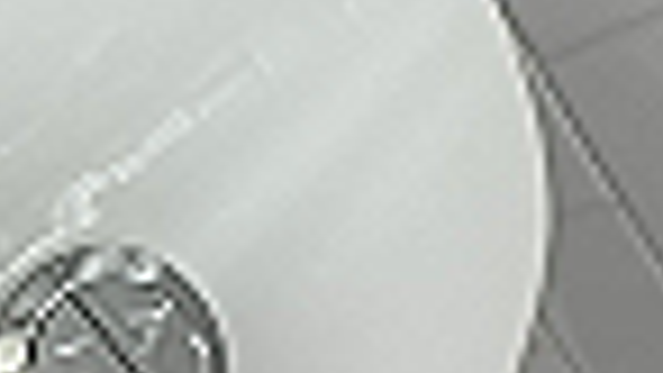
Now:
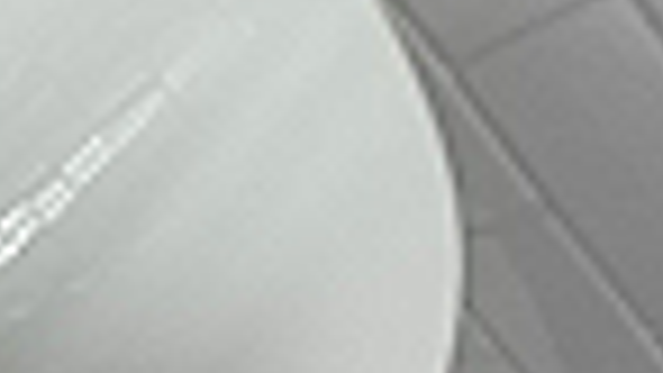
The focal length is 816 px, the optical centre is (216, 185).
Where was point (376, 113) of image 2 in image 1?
[480, 86]
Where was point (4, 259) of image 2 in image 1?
[177, 156]
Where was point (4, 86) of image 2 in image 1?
[183, 14]
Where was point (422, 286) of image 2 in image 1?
[510, 243]
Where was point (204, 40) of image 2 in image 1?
[342, 1]
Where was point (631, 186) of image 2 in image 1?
out of view
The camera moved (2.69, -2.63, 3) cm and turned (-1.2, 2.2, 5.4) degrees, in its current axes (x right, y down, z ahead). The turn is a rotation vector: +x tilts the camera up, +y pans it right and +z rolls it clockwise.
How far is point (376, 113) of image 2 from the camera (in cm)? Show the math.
In image 1: (480, 86)
Lens distortion: small
Without the rotation = (480, 86) rotated by (1.2, -2.2, -5.4) degrees = (435, 47)
Parallax in y = 47 - 113 = -66 px
Pixels from centre = 47 - 185 = -138 px
Depth = (focal length · move down - pixels from centre · move ahead) / parallax = (816 · (-2.63) - (-138) · 3) / (-66) = (-2146.08 - (-414)) / (-66) = -1732.08 / (-66) = 26.2 cm
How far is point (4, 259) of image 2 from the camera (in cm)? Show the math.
In image 1: (177, 156)
Lens distortion: small
Without the rotation = (177, 156) rotated by (1.2, -2.2, -5.4) degrees = (142, 144)
Parallax in x = 142 - 4 = 138 px
Pixels from centre = 142 - 216 = -74 px
Depth = (focal length · move right - pixels from centre · move ahead) / parallax = (816 · 2.69 - (-74) · 3) / 138 = (2195.04 - (-222)) / 138 = 2417.04 / 138 = 17.5 cm
